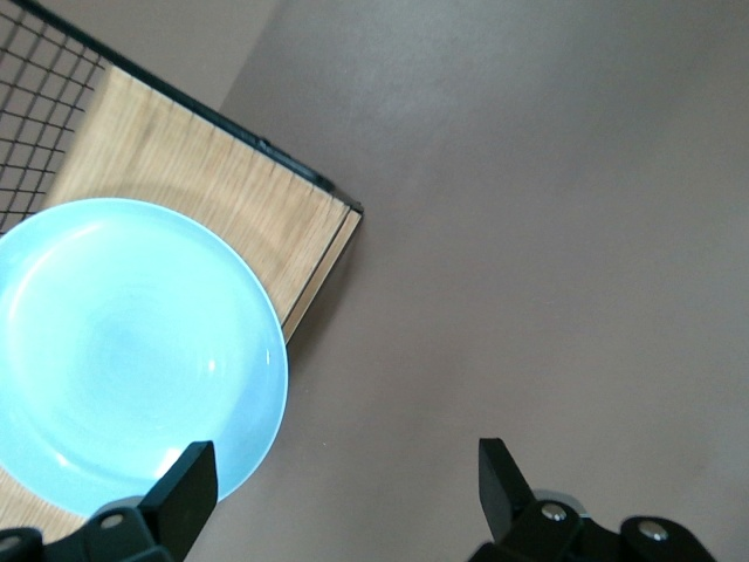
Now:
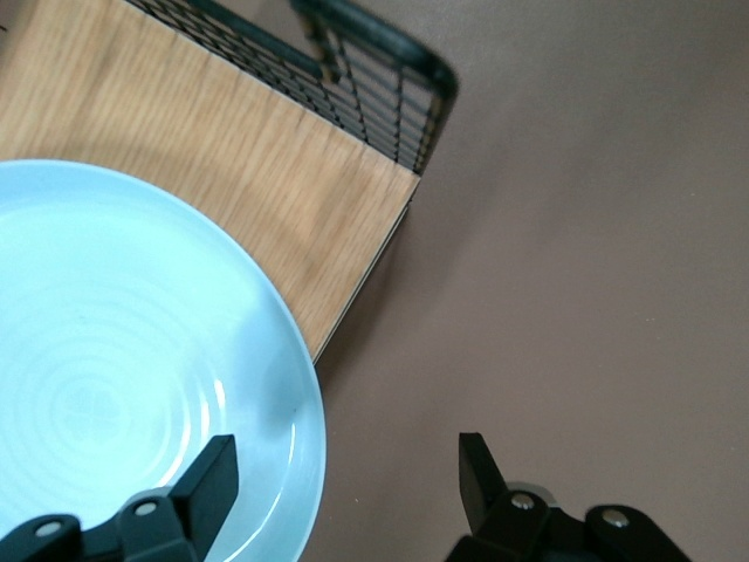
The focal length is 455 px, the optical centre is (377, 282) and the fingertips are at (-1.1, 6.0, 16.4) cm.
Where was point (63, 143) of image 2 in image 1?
[119, 183]
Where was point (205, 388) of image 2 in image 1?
[211, 343]
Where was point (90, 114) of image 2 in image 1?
[137, 165]
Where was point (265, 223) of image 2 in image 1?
[250, 235]
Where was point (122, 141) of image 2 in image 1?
[157, 182]
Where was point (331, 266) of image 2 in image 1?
[293, 263]
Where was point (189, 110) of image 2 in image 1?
[201, 163]
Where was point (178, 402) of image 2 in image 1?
[194, 350]
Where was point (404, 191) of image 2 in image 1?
[338, 215]
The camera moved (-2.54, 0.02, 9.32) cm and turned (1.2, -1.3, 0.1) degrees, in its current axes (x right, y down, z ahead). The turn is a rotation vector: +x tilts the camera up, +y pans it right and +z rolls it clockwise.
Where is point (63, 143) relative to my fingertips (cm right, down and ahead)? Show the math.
Match in image 1: (119, 183)
Lens distortion: small
With the camera's turn undone = (119, 183) rotated by (-1.2, 1.3, -0.1) degrees = (133, 195)
Shift in x = 133 − 63 = 70 px
Pixels from centre = 133 − 377 = -244 px
Depth = (focal length × move right − pixels from centre × move ahead) / shift = (455 × (-2.54) − (-244) × 9.32) / 70 = (-1155.7 − (-2274.08)) / 70 = 1118.38 / 70 = 16.0 cm
Right of the camera = (x − centre x) × depth / focal length = (63 − 377) × 16.0 / 455 = -11.0 cm
Down from the camera = (y − centre y) × depth / focal length = (143 − 282) × 16.0 / 455 = -4.9 cm
Offset = (right, down, depth) − fingertips = (-11.0, -4.9, 16.0) − (-1.1, 6.0, 16.4) = (-9.9, -10.9, -0.4) cm
Would the fingertips close on that exact spot? no
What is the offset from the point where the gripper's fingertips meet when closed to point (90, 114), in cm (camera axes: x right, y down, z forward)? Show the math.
Match in image 1: (137, 165)
Lens distortion: small
With the camera's turn undone = (137, 165) rotated by (-1.2, 1.3, -0.1) degrees = (151, 177)
Shift in y = 177 − 114 = 63 px
Pixels from centre = 177 − 282 = -105 px
Depth = (focal length × move down − pixels from centre × move ahead) / shift = (455 × 0.02 − (-105) × 9.32) / 63 = (9.1 − (-978.6)) / 63 = 987.7 / 63 = 15.7 cm
Right of the camera = (x − centre x) × depth / focal length = (90 − 377) × 15.7 / 455 = -9.9 cm
Down from the camera = (y − centre y) × depth / focal length = (114 − 282) × 15.7 / 455 = -5.8 cm
Offset = (right, down, depth) − fingertips = (-9.9, -5.8, 15.7) − (-1.1, 6.0, 16.4) = (-8.8, -11.8, -0.7) cm
Would the fingertips close on that exact spot? no
